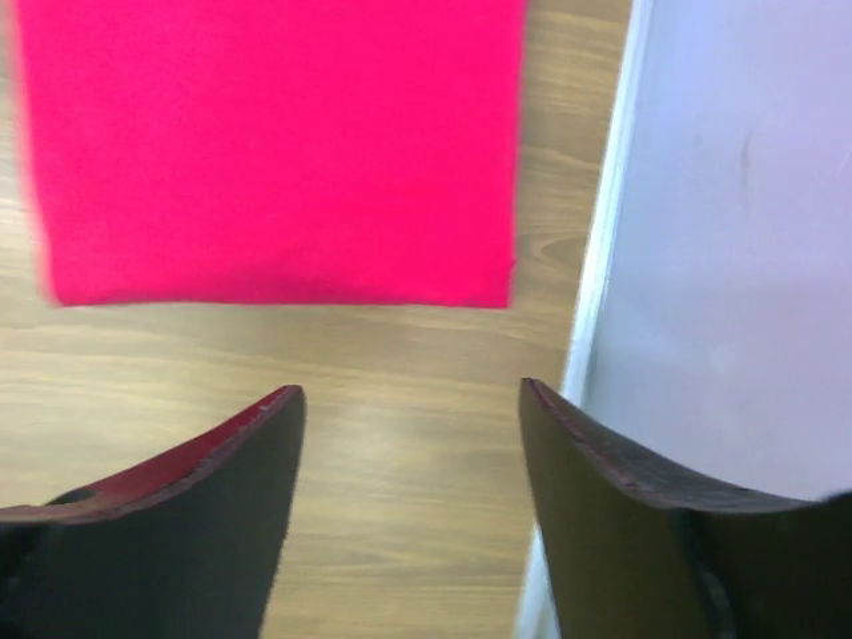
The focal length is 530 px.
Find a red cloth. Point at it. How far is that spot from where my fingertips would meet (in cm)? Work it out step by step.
Where the fingertips would meet: at (410, 391), depth ≈ 14.9 cm
Red cloth: at (258, 152), depth ≈ 27.2 cm
Ahead = object depth − fingertip depth = 27.2 − 14.9 = 12.3 cm
Right of the fingertips ≈ -8.3 cm
Down from the fingertips ≈ -10.8 cm
Total distance = √(ahead² + right² + down²) = √(12.3² + (-8.3)² + (-10.8)²) = 18.4 cm
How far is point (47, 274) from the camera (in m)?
0.269
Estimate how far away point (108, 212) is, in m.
0.266
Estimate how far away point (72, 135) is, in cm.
26.3
